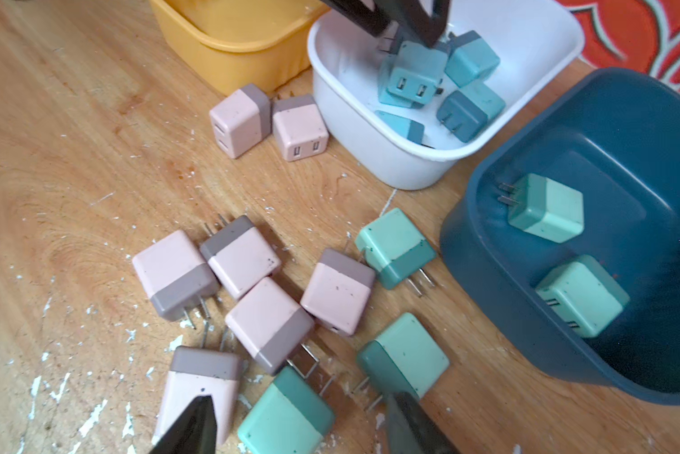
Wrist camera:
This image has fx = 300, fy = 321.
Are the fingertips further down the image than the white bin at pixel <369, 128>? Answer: yes
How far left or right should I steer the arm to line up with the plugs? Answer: left: 0.023 meters
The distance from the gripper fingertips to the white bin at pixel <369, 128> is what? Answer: about 0.190 meters
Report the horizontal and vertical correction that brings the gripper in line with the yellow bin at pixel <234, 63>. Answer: left: 0.056 meters, up: 0.096 meters
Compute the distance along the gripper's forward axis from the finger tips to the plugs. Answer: about 0.086 meters
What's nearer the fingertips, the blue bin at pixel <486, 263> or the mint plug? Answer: the mint plug
